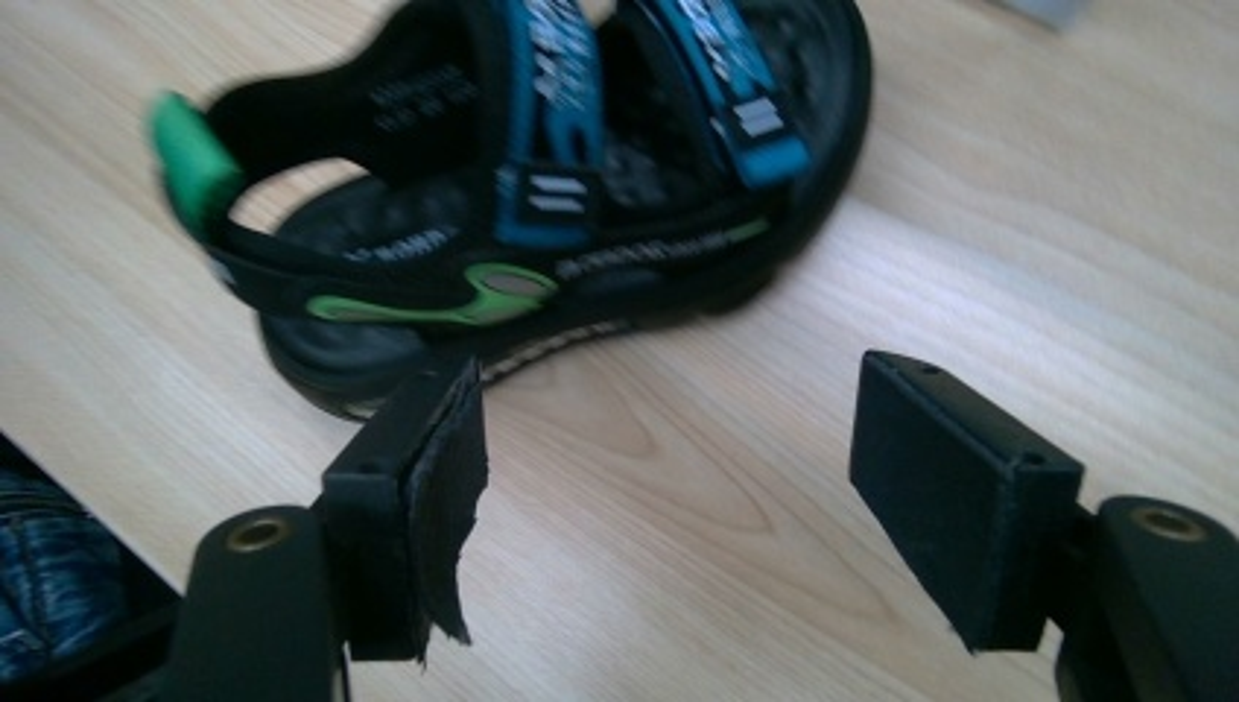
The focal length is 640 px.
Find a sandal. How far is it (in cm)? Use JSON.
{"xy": [562, 214], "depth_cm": 12.8}
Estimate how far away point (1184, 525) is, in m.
0.07
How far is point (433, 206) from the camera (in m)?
0.18
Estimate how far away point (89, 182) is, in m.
0.23
